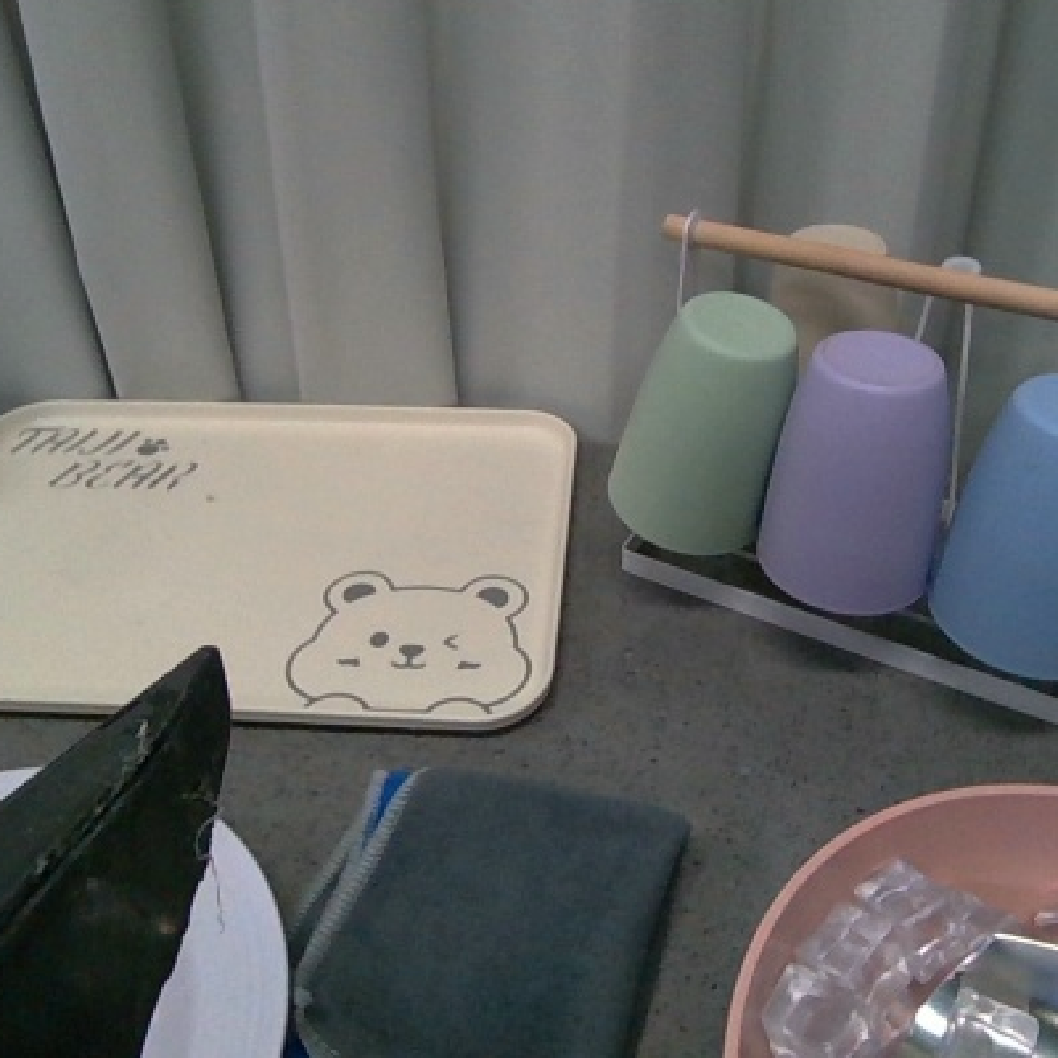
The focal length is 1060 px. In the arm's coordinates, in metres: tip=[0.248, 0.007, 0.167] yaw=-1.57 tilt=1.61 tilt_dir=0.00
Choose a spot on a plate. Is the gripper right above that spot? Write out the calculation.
Plate: at (249, 966)
Where the gripper would land: below the picture
Offset right in the picture ≈ -0.116 m
Offset up in the picture ≈ 0.146 m
Picture right, in the arm's axes = (cos(yaw), sin(yaw)) = (cos(-1.57), sin(-1.57)) = (0.001, -1.000)
Picture up, in the arm's axes = (-sin(yaw), cos(yaw)) = (1.000, 0.001)
Move = offset right · picture right + offset up · picture up = -0.116 · (0.001, -1.000) + 0.146 · (1.000, 0.001) = (0.146, 0.116) m
Target = tip + move = (0.248, 0.007) + (0.146, 0.116) = (0.394, 0.123) m
Length of the move = √(0.146² + 0.116²) = 0.186 m
Lined up (within 0.02 m)? 0.186 ≥ 0.02, so no
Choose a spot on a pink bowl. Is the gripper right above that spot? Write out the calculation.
Pink bowl: at (974, 826)
Where the gripper would land: below the picture
Offset right in the picture ≈ 0.113 m
Offset up in the picture ≈ 0.147 m
Picture right, in the arm's axes = (cos(yaw), sin(yaw)) = (cos(-1.57), sin(-1.57)) = (0.001, -1.000)
Picture up, in the arm's axes = (-sin(yaw), cos(yaw)) = (1.000, 0.001)
Move = offset right · picture right + offset up · picture up = 0.113 · (0.001, -1.000) + 0.147 · (1.000, 0.001) = (0.147, -0.113) m
Target = tip + move = (0.248, 0.007) + (0.147, -0.113) = (0.395, -0.106) m
Length of the move = √(0.147² + (-0.113)²) = 0.185 m
Lined up (within 0.02 m)? 0.185 ≥ 0.02, so no
